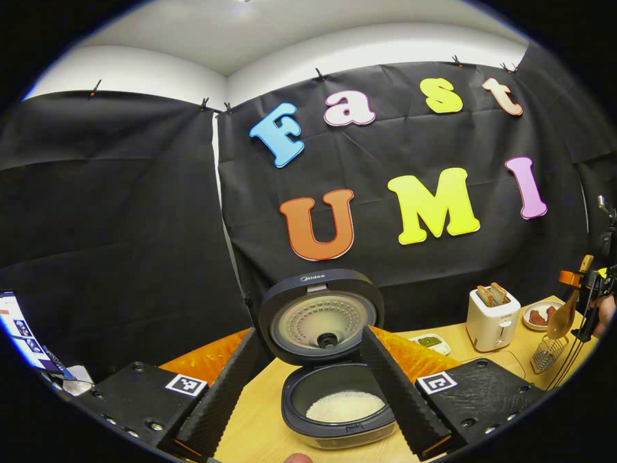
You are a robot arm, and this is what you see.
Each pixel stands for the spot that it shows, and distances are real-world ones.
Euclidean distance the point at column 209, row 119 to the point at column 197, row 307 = 42.7 inches.
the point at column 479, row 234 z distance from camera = 25.5 inches.
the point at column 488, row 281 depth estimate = 24.4 inches.
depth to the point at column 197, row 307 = 31.0 inches.
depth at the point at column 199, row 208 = 35.4 inches.
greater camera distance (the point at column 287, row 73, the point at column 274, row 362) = The point at column 287, row 73.
